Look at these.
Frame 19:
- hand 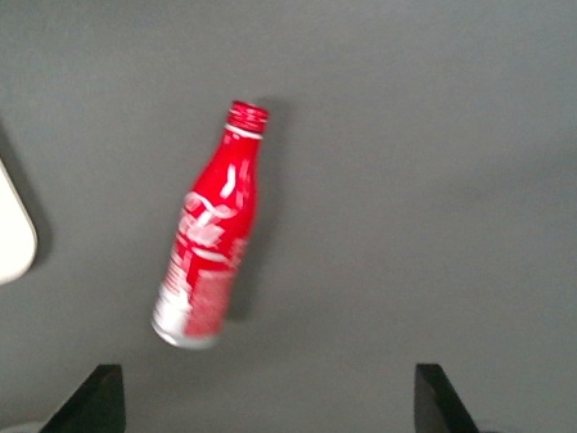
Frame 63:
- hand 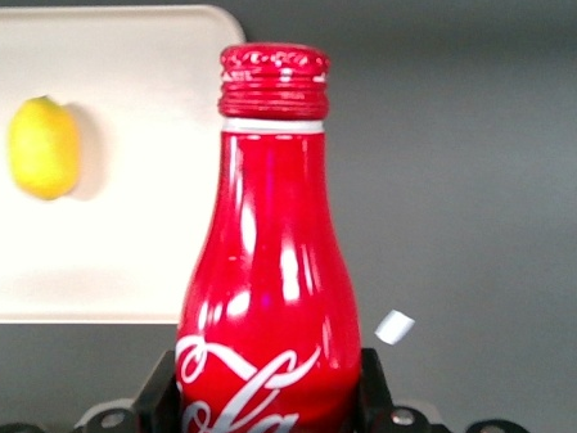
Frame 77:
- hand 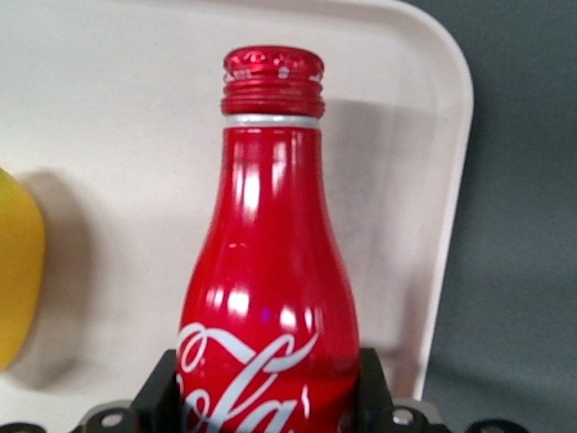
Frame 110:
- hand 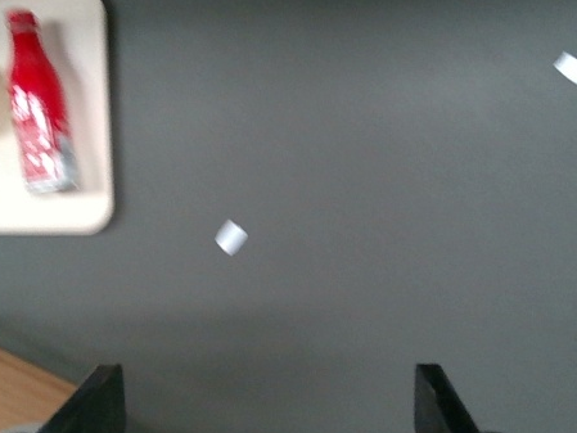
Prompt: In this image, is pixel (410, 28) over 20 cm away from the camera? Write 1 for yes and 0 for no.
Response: 1

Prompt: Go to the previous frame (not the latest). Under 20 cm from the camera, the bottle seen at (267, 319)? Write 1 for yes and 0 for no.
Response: 1

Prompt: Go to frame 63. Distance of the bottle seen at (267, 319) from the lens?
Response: The z-distance from the camera to the bottle seen at (267, 319) is 11.2 cm.

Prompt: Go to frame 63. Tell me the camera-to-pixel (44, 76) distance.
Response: From the lens, pixel (44, 76) is about 41.7 cm away.

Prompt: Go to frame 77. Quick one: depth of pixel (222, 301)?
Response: From the lens, pixel (222, 301) is about 12.4 cm away.

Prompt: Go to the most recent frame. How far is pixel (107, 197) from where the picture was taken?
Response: Pixel (107, 197) sits 54.2 cm from the camera.

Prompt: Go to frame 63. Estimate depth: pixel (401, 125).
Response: Pixel (401, 125) appears at a camera distance of 42.0 cm.

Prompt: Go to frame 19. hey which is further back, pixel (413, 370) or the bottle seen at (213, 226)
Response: From the camera's viewpoint, the farther of pixel (413, 370) and the bottle seen at (213, 226) is pixel (413, 370).

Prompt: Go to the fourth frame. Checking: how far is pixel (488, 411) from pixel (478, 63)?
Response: The straight-line distance between pixel (488, 411) and pixel (478, 63) is 35.4 cm.

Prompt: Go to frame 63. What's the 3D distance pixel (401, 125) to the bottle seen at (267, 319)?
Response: The segment joining pixel (401, 125) and the bottle seen at (267, 319) has a length of 33.9 cm.

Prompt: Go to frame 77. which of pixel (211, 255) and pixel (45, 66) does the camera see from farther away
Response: Of pixel (211, 255) and pixel (45, 66), the one with the larger depth is pixel (45, 66).

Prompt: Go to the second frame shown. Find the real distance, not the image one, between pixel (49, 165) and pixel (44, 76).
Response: Pixel (44, 76) lies at a distance from pixel (49, 165) of about 9.4 cm.

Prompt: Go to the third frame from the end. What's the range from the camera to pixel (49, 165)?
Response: The distance between the lens and pixel (49, 165) is 37.5 cm.

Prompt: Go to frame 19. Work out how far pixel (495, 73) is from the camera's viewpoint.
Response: Pixel (495, 73) sits 37.2 cm from the camera.

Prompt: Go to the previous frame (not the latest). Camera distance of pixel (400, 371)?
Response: In camera coordinates, pixel (400, 371) has a depth of 18.1 cm.

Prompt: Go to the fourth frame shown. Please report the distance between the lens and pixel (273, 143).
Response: Measured from the camera, pixel (273, 143) is 51.6 cm away.

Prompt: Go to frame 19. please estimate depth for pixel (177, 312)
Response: Looking through the camera, pixel (177, 312) is about 36.9 cm away.

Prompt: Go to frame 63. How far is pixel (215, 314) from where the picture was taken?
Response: The distance between the lens and pixel (215, 314) is 11.6 cm.

